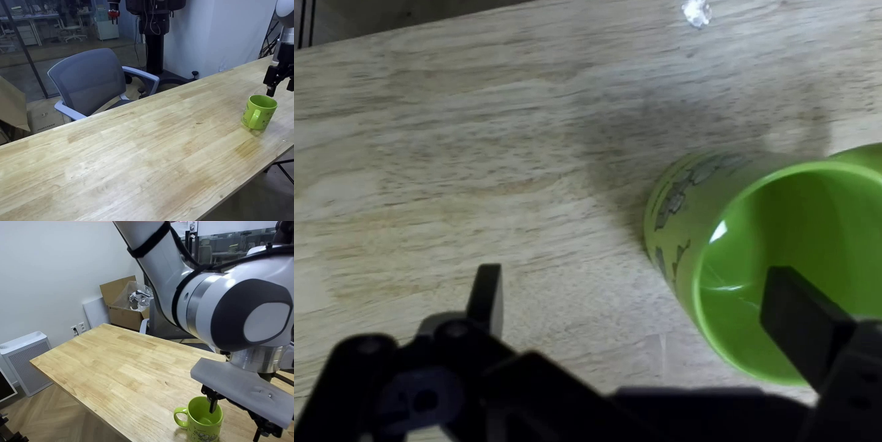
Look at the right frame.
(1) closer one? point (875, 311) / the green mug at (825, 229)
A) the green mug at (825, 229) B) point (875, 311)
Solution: B)
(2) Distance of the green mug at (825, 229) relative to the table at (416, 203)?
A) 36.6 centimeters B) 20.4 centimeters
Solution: B)
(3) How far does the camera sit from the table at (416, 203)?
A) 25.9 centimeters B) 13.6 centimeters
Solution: A)
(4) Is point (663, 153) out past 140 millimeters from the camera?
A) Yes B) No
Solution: A)
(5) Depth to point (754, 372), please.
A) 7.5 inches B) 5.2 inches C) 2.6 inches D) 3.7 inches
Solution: A)
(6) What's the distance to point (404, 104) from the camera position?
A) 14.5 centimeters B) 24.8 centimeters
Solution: B)
